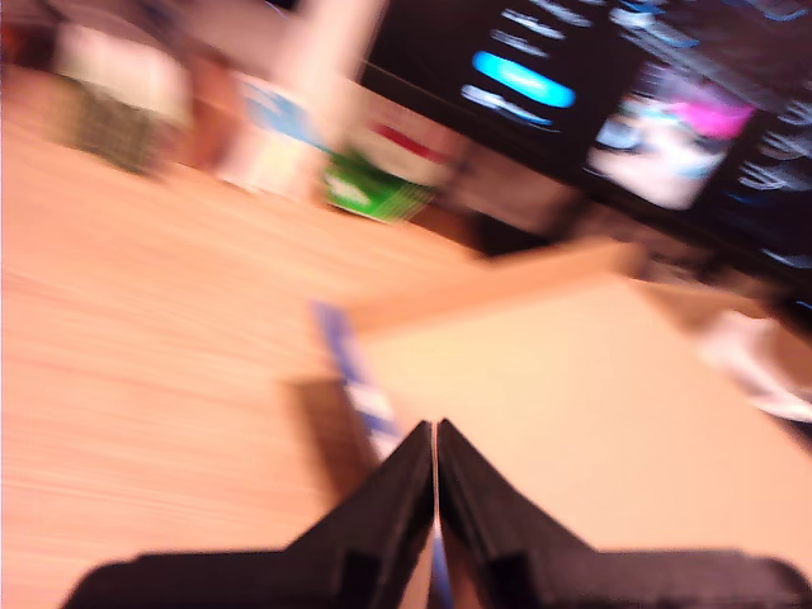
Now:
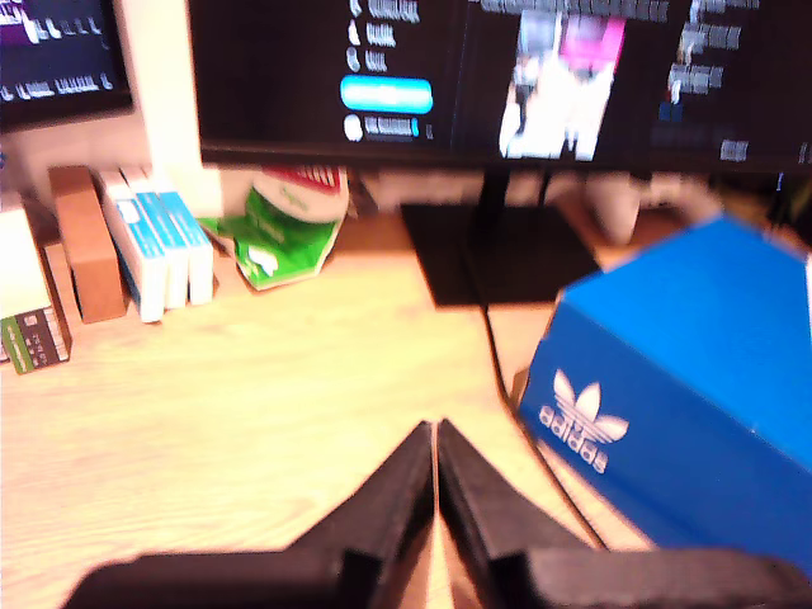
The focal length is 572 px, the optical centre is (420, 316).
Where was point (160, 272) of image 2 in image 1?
[268, 149]
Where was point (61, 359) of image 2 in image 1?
[158, 177]
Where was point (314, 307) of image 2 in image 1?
[380, 242]
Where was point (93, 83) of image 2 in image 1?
out of view
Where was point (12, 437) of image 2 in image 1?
[95, 211]
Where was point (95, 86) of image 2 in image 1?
out of view
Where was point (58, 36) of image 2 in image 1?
out of view
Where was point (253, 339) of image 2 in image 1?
[322, 239]
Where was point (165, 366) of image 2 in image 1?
[242, 223]
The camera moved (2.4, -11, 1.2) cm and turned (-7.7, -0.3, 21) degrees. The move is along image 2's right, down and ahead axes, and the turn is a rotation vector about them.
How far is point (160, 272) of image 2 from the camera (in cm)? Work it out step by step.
Same point in image 1: (268, 149)
Lens distortion: small
Corrected for the turn = (268, 149) rotated by (7.7, 0.3, -21) degrees = (199, 133)
Disparity in y = 133 - 272 = -139 px
Pixels from centre = 133 - 316 = -183 px
Depth = (focal length × move down - pixels from centre × move ahead) / disparity = (572 × (-11) - (-183) × 1.2) / (-139) = (-6292 - (-219.6)) / (-139) = -6072.4 / (-139) = 43.7 cm
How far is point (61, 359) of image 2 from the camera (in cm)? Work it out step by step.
Same point in image 1: (158, 177)
Lens distortion: small
Corrected for the turn = (158, 177) rotated by (7.7, 0.3, -21) degrees = (106, 202)
Disparity in y = 202 - 359 = -157 px
Pixels from centre = 202 - 316 = -114 px
Depth = (focal length × move down - pixels from centre × move ahead) / disparity = (572 × (-11) - (-114) × 1.2) / (-157) = (-6292 - (-136.8)) / (-157) = -6155.2 / (-157) = 39.2 cm
